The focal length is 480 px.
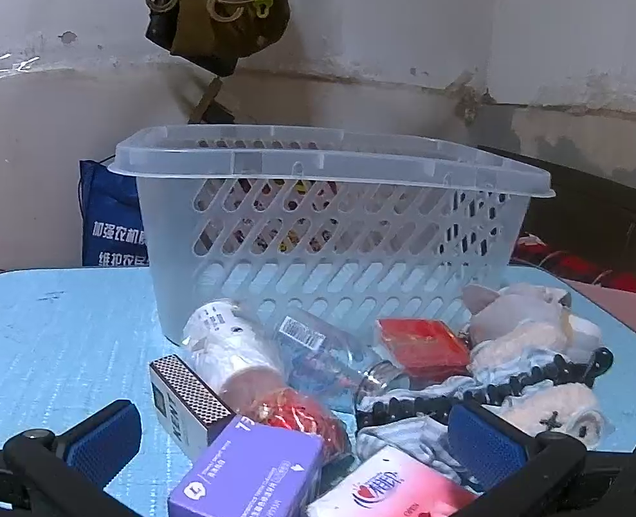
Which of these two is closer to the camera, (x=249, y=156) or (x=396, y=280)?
(x=249, y=156)

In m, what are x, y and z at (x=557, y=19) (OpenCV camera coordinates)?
(0.657, -0.669, 1.099)

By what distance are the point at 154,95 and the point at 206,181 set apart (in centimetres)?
83.5

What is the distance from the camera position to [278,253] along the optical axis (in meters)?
0.300

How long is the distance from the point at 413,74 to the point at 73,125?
895 mm

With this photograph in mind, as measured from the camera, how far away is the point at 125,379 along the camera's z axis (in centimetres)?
27.7

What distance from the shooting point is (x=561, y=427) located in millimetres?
167

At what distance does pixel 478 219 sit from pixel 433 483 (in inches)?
7.87

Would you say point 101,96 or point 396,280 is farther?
point 101,96

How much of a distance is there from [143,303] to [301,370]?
7.13 inches

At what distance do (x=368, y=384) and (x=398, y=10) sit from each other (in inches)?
48.21

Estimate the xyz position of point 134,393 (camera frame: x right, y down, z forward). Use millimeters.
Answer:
(-109, 79, 265)

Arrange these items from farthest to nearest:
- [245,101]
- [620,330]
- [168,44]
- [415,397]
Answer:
[245,101] → [168,44] → [620,330] → [415,397]

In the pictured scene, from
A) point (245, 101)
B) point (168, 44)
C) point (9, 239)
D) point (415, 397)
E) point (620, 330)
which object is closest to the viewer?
point (415, 397)

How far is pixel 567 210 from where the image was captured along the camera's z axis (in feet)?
3.528

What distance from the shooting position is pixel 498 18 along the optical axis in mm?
1281

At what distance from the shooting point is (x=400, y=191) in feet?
0.964

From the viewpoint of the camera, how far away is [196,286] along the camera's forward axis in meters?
0.305

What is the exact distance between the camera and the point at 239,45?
2.802 ft

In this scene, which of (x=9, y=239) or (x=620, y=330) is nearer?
(x=620, y=330)

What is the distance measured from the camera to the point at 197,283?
30.3cm

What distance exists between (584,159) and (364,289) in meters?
1.034

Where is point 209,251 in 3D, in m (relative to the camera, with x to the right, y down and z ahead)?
(-0.066, -0.005, 0.291)
